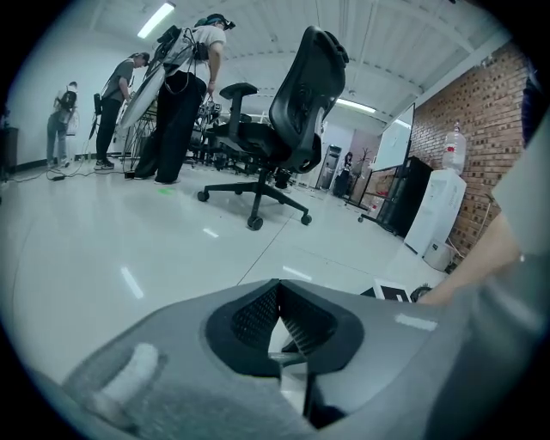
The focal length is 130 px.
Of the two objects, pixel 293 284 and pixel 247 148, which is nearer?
pixel 293 284

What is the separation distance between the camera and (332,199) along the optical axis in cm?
268.0

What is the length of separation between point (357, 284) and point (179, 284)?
0.534 m

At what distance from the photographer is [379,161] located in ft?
5.983

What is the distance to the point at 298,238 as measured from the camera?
24.40 inches

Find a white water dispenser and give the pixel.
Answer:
[433, 218]

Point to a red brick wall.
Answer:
(481,129)

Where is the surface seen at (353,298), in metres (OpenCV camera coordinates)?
(0.047, 0.050, 0.064)

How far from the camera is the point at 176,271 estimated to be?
272mm

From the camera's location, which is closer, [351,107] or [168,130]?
[168,130]

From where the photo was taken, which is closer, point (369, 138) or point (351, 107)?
point (351, 107)

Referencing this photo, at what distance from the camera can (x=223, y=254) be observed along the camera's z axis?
391mm

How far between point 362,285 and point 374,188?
99.87 inches

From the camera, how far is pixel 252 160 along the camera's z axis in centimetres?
68.0

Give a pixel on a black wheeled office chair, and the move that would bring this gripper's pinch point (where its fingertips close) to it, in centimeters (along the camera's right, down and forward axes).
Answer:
(292, 113), offset (6.4, -51.9, 37.9)

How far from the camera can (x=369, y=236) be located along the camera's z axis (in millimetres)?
945

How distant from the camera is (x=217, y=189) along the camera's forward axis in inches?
28.40

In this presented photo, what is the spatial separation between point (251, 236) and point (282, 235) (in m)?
0.154

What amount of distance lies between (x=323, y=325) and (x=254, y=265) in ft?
1.159

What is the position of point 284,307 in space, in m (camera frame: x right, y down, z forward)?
(0.007, 0.072, 0.092)
